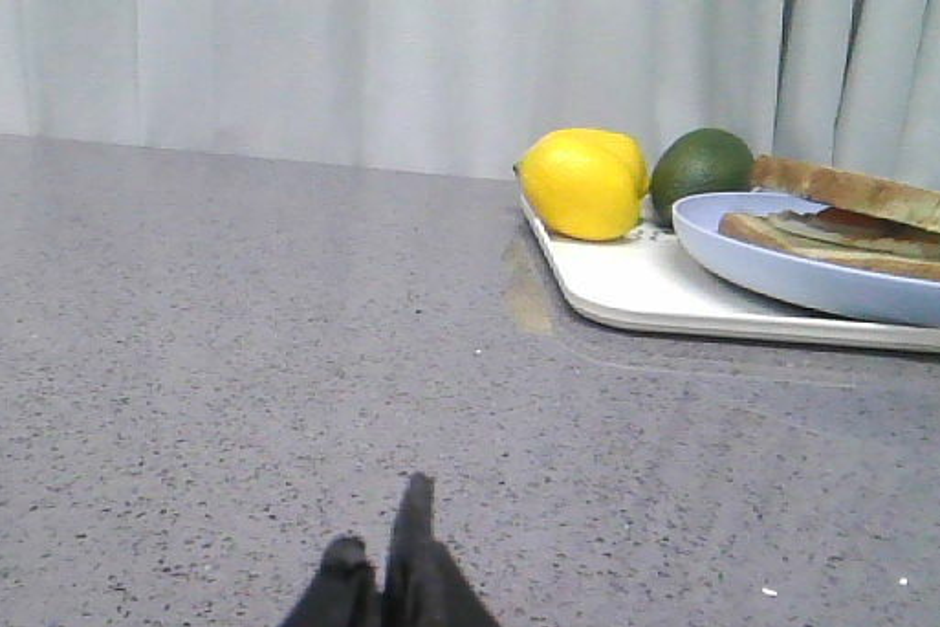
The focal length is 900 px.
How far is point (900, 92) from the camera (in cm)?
73.2
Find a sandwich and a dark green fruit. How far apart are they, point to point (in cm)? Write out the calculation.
Sandwich: at (863, 209), depth ≈ 48.4 cm
Dark green fruit: at (702, 169), depth ≈ 60.9 cm
Difference across the image ≈ 6.9 cm
Depth difference = 60.9 − 48.4 = 12.5 cm
Total distance = √(difference across the image² + depth difference²) = √(6.9² + 12.5²) = 14.3 cm
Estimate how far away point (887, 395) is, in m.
0.400
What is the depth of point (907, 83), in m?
0.730
